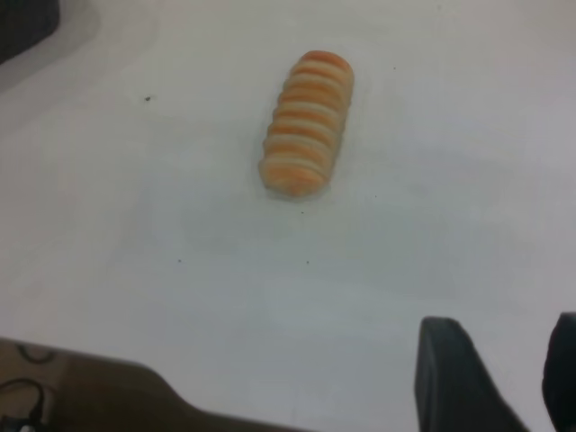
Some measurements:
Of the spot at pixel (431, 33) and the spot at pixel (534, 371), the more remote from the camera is the spot at pixel (431, 33).
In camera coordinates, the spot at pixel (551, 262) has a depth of 44.5 centimetres.
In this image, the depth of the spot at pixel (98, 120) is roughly 50.9 centimetres.
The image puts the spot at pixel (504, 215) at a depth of 46.3 centimetres.
